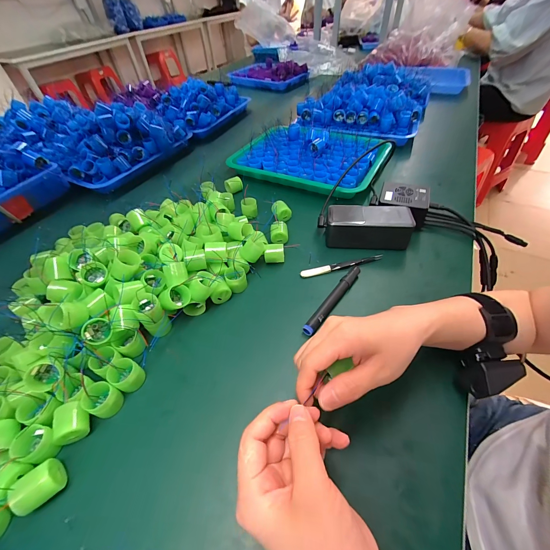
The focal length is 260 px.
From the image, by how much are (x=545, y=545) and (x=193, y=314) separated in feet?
1.339

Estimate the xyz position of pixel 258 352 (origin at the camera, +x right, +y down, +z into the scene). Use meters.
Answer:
(-0.021, 0.099, 0.338)

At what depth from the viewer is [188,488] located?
0.791 feet

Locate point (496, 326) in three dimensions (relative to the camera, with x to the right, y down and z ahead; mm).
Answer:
(218, 51, 261)

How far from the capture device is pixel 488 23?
1.480 metres

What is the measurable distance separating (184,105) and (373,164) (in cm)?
58.0

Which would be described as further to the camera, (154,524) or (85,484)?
(85,484)

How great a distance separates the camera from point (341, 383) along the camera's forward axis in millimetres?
201

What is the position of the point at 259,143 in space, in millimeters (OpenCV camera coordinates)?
(-37, -323, 648)

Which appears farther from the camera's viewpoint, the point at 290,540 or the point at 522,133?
the point at 522,133

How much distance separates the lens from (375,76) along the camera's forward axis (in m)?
0.851

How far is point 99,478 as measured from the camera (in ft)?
0.812

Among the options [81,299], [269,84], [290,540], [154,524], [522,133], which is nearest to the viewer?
[290,540]

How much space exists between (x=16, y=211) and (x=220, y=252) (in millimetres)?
463

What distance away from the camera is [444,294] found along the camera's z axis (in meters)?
0.368

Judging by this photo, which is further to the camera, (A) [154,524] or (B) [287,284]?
(B) [287,284]

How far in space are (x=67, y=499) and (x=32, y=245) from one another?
52.7 cm

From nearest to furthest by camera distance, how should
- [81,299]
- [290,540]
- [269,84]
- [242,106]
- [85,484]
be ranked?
1. [290,540]
2. [85,484]
3. [81,299]
4. [242,106]
5. [269,84]

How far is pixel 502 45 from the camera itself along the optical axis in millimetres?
1277

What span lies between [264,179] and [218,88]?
0.496 meters

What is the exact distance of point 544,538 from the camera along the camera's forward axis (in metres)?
0.230

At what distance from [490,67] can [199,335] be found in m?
1.934

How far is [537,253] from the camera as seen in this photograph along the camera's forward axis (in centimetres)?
163.3
